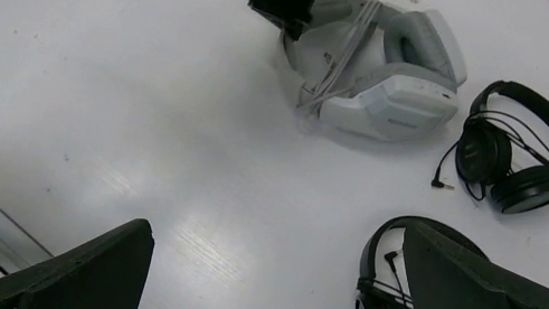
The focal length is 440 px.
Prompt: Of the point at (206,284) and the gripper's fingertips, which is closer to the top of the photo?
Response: the gripper's fingertips

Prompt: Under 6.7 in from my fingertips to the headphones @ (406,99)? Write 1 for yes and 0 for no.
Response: 0

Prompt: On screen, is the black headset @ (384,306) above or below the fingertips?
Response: below

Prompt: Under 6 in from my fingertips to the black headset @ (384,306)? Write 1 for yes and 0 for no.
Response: 0

